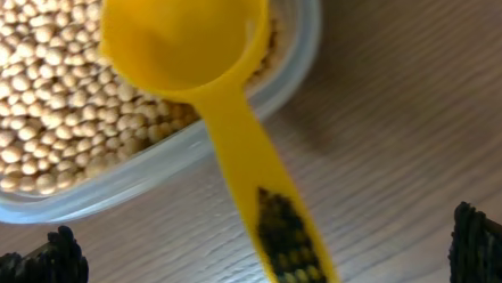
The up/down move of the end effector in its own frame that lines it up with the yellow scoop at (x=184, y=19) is 4.6 cm up.
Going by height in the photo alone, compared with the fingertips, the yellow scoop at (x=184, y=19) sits higher.
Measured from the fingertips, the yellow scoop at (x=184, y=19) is 11.0 cm away.
